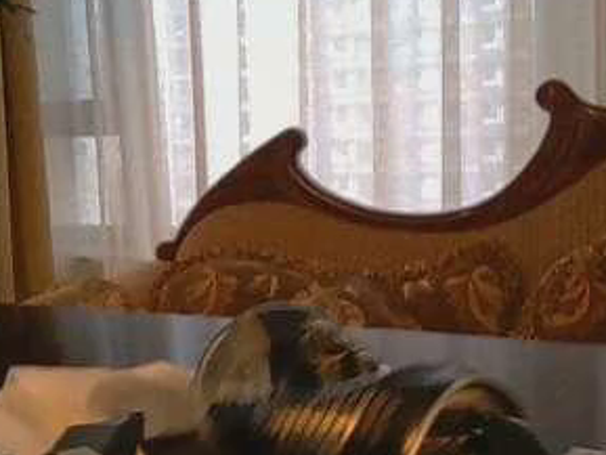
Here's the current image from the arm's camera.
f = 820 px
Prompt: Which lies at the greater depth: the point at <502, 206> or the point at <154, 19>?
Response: point at <154, 19>

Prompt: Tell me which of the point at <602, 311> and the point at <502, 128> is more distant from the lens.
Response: point at <502, 128>

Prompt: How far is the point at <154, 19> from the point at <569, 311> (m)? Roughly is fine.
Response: 1.7

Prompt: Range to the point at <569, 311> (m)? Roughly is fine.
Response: 1.3

